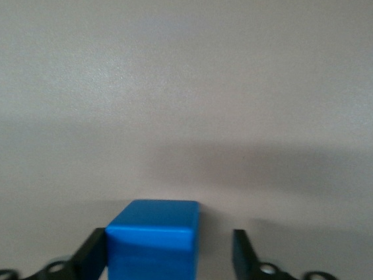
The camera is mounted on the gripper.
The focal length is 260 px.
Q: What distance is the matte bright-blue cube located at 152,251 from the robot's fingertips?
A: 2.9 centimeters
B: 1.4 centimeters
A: A
